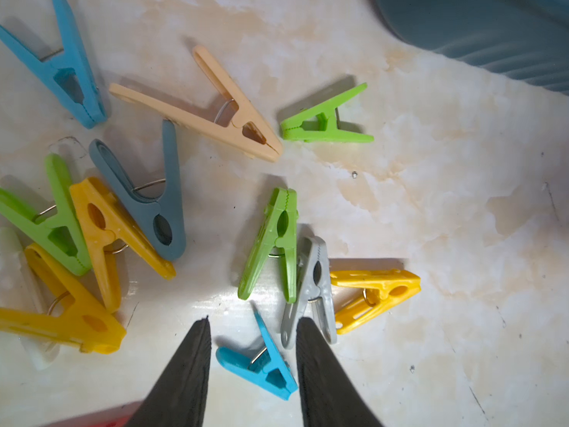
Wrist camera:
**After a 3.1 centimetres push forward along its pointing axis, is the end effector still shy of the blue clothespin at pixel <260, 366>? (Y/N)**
N

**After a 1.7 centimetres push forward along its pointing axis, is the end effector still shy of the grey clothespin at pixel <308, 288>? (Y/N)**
Y

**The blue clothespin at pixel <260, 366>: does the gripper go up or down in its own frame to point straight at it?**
Down

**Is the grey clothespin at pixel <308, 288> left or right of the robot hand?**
Right

